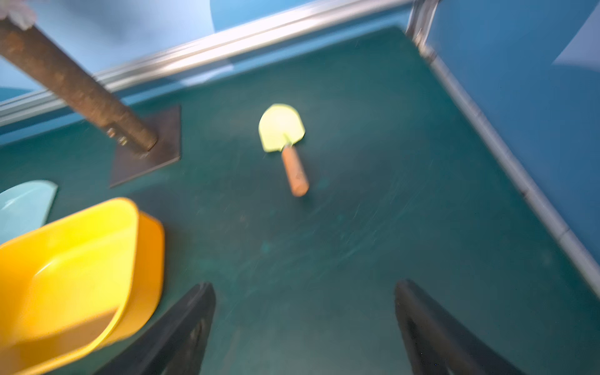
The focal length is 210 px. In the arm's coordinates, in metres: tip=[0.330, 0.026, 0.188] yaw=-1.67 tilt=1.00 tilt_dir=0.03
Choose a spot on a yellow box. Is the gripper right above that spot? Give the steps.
Yellow box: at (82, 271)
Where the gripper would land: (329, 309)
Offset right in the picture ≈ -0.372 m
Offset up in the picture ≈ 0.045 m
Picture right, in the arm's axes = (cos(yaw), sin(yaw)) = (cos(-1.67), sin(-1.67)) = (-0.099, -0.995)
Picture up, in the arm's axes = (-sin(yaw), cos(yaw)) = (0.995, -0.099)
Move = offset right × picture right + offset up × picture up = -0.372 × (-0.099, -0.995) + 0.045 × (0.995, -0.099) = (0.082, 0.366) m
New position = tip + move = (0.330, 0.026) + (0.082, 0.366) = (0.412, 0.392) m
Distance to move = √(0.082² + 0.366²) = 0.375 m
Lined up (within 0.02 m)? 0.375 ≥ 0.02, so no
